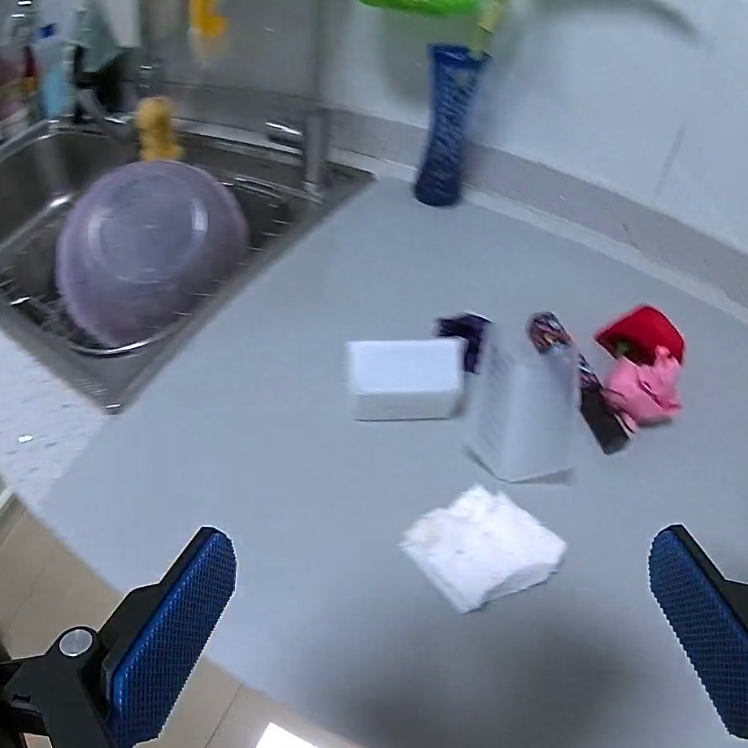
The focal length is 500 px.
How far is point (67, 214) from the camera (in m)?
0.469
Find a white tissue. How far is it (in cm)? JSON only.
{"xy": [480, 546], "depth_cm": 26.7}
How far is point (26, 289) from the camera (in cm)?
38.0
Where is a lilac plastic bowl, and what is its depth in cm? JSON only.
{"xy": [151, 238], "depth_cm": 37.2}
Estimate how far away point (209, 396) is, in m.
0.324
